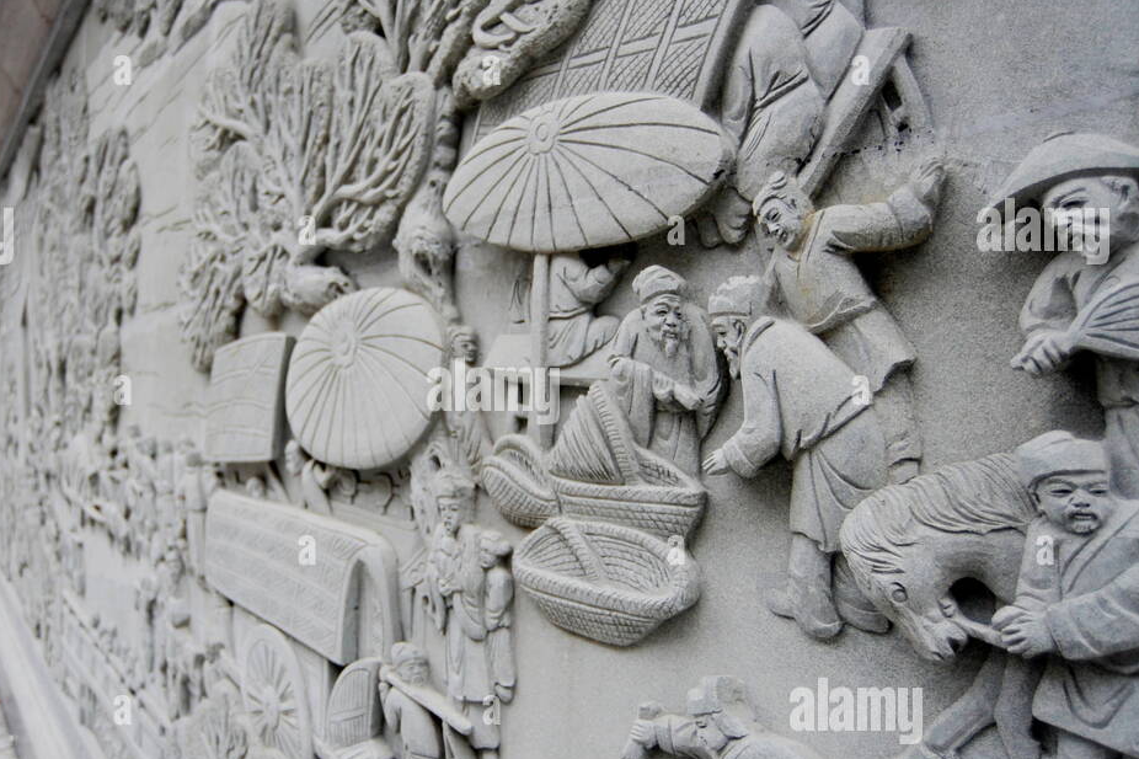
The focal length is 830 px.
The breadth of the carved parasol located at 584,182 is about 31 cm.
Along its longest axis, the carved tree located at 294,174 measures 55 cm.
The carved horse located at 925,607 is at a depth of 59 cm.
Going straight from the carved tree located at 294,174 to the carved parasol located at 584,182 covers 63 cm.
